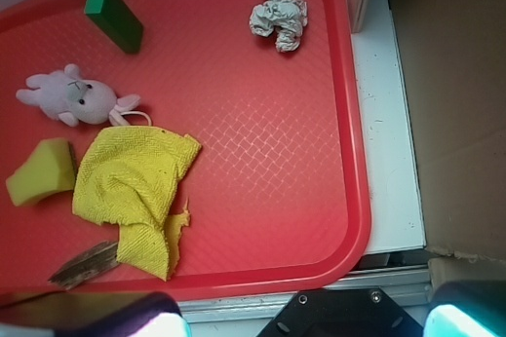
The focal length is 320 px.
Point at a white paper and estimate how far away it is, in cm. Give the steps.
Pixel: (278, 19)
Endpoints: (255, 6), (303, 30)
Size in pixels = √((303 - 255)² + (30 - 6)²) = 54 px
True size ≈ 4.9 cm
Distance = focal length · true size / size in pixels = 320 · 4.9 / 54 = 29.0 cm
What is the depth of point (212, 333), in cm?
30.5
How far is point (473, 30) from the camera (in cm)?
18.0
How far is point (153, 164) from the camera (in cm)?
29.5
